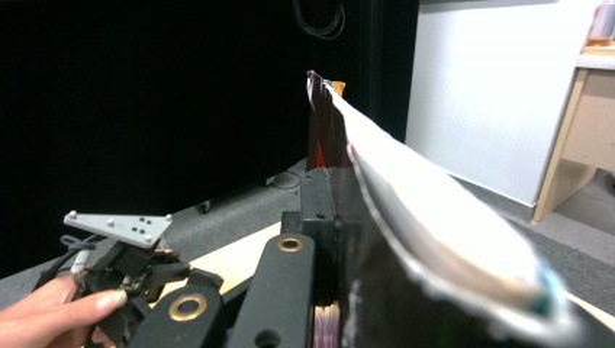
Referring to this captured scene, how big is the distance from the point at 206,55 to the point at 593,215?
1.836 m

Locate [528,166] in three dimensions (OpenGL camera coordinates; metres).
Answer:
(0.957, 0.035, -1.346)

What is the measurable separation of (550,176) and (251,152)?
1.325m

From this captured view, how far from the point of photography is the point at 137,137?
123.3 cm

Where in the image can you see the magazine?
(437, 239)

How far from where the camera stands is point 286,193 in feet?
5.967

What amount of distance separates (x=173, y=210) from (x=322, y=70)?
3.234 ft

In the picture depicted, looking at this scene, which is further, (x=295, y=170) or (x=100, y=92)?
(x=295, y=170)

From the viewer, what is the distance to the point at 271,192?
6.037ft

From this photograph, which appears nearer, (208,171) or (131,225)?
(131,225)

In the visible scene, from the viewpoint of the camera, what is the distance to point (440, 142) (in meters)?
1.674

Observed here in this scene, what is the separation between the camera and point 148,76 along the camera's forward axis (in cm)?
115.9

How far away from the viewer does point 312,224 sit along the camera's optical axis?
0.089 meters

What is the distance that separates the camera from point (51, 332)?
266 mm

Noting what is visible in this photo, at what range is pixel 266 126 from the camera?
1.566m

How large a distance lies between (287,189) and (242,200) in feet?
0.883

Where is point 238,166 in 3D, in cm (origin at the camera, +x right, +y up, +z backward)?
(-33.9, 4.0, -157.9)

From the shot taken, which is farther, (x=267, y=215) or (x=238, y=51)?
(x=267, y=215)
